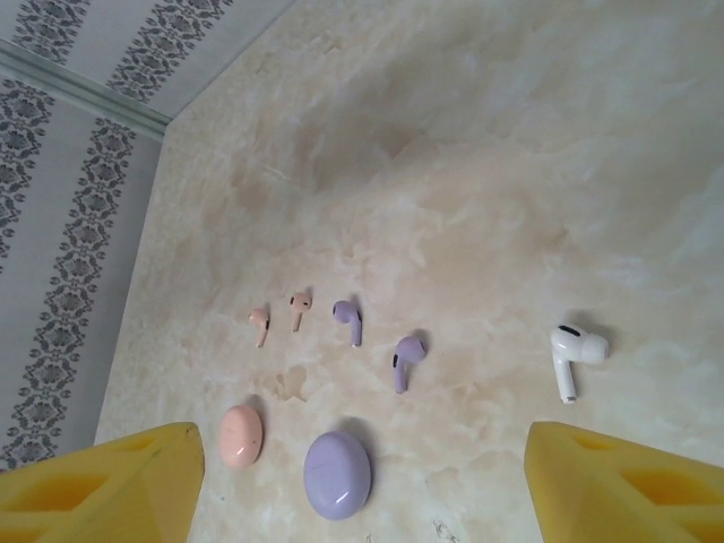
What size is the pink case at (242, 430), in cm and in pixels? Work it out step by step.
Actual size ≈ 4.7 cm
Edge pixels: (242, 405), (242, 467)
Apparent size = 467 - 405 = 62 px
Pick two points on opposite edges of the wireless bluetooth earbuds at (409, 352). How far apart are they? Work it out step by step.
Actual size ≈ 2.8 cm
Edge pixels: (394, 380), (418, 337)
Apparent size = sqrt((418 - 394)^2 + (380 - 337)^2) = 49 px
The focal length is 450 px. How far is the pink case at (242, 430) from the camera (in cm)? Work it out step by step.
Distance from the camera = focal length * actual size / apparent size = 450 * 4.7 / 62 = 34.1 cm
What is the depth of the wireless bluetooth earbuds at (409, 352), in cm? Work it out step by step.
Distance from the camera = focal length * actual size / apparent size = 450 * 2.8 / 49 = 25.7 cm
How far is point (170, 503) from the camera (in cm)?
8.0
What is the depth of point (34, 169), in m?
0.73
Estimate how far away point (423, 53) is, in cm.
31.9
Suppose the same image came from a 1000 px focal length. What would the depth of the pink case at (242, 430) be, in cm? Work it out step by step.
Distance from the camera = focal length * actual size / apparent size = 1000 * 4.7 / 62 = 75.8 cm
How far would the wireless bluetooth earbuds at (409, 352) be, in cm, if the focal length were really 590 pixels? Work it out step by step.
Distance from the camera = focal length * actual size / apparent size = 590 * 2.8 / 49 = 33.7 cm
